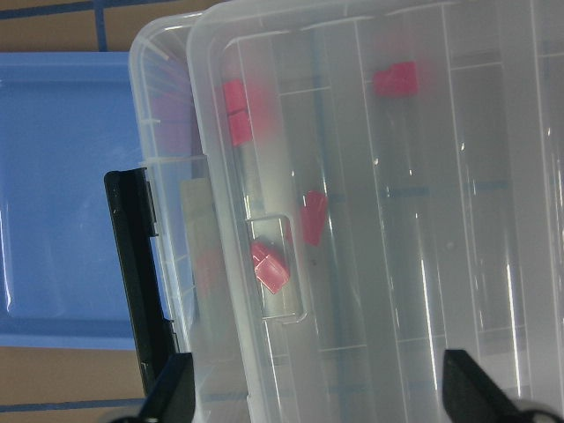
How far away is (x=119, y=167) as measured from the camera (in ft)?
1.551

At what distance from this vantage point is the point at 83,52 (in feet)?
1.499

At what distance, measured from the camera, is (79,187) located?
1.566 ft

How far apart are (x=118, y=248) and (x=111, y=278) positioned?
0.221m

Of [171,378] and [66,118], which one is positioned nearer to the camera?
[171,378]

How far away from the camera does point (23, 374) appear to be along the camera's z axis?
1.679 feet

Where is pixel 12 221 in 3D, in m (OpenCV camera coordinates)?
(-0.326, 0.013, 0.485)

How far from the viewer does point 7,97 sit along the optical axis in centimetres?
46.5

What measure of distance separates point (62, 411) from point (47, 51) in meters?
0.439

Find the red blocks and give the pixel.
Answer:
[269,266]

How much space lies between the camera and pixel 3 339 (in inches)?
19.36

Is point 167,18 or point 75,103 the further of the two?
point 75,103

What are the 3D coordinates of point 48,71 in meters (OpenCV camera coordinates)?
(-0.265, -0.155, 0.452)

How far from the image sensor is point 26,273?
1.617ft

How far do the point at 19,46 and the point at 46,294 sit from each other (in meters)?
0.291

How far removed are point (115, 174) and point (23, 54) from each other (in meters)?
0.269

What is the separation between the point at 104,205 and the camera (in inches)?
18.86

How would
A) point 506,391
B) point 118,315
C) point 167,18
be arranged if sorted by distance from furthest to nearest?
point 118,315, point 506,391, point 167,18
